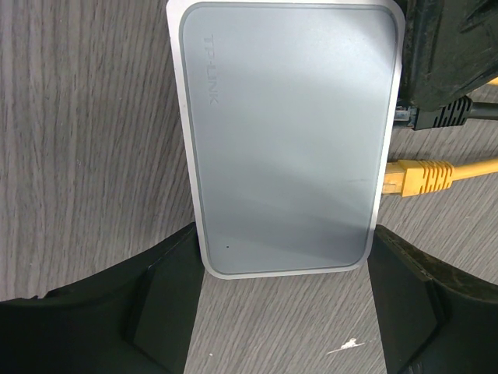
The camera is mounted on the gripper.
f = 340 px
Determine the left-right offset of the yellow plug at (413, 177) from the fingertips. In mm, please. right by 52
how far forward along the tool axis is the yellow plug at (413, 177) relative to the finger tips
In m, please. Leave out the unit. 0.007
